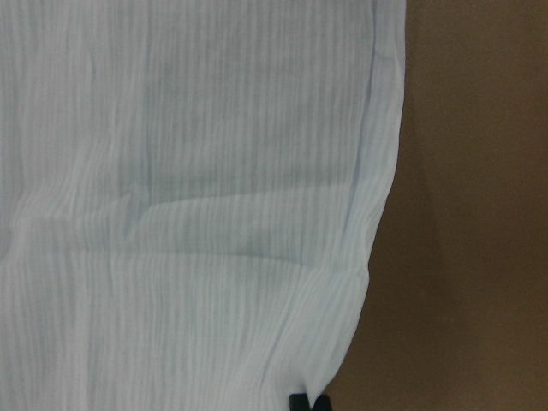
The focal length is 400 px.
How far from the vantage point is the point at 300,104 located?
0.202m

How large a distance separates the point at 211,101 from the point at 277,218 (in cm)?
7.1

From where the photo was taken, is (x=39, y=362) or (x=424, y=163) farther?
(x=39, y=362)

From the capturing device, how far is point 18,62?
0.220m

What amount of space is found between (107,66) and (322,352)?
184 mm

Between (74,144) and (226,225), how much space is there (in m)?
0.096

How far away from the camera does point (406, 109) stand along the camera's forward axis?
197 mm

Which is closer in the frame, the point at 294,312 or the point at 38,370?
the point at 294,312

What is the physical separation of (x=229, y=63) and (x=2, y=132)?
0.134 metres

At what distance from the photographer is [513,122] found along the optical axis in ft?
0.624

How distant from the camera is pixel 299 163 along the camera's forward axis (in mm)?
202

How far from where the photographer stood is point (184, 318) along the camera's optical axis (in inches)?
8.22

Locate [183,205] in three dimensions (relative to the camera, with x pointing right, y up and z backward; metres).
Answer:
(-0.048, 0.000, -0.209)

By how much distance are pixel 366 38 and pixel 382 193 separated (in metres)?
0.077

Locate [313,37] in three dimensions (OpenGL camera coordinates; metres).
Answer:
(0.020, 0.085, -0.201)

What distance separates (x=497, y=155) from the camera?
19.1 centimetres

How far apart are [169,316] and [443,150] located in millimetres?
163

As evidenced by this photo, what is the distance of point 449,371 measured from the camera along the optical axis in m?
0.193

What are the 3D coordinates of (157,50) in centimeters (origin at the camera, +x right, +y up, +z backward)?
(-6.2, 8.2, -21.1)

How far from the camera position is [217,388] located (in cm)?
20.5
